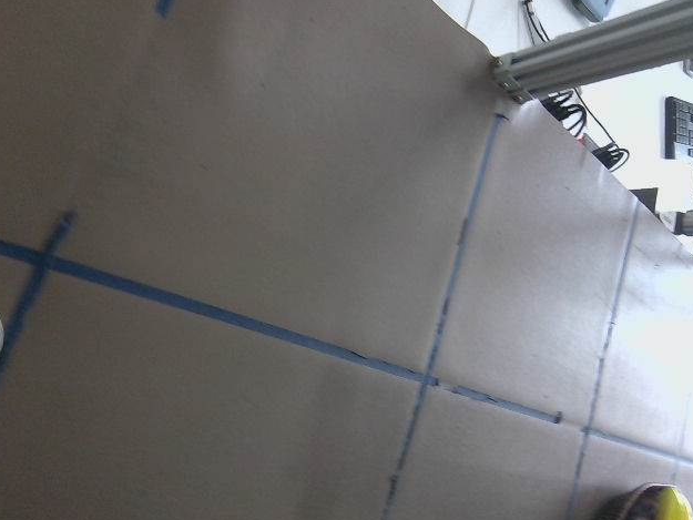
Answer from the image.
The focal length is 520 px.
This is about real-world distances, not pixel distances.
**dist point <248, 128> to point <88, 307>? Answer in a sentence.**
It's about 19.3 cm.

**dist point <1, 317> to point <449, 228>? Answer in a sentence.**
It's about 42.3 cm.

**dist point <319, 201> to point <176, 220>? Answer in a sentence.**
It's about 13.4 cm.

**Point <88, 307> further away than point <248, 128>? Answer yes or no.**
No

**How far is point <319, 201> from where the picture was taken? Tell me briefly.**
Looks like 47.9 cm.

**How far away from the viewer does point <449, 228> sit? Answer in a sentence.**
I'd say 57.5 cm.

**Can you tell how much farther the camera is from point <369, 260> than from point <1, 317>? Tell me briefly.**
17.6 cm more distance.

**Is the camera more than 20 cm away from point <176, 220>? Answer yes or no.**
Yes

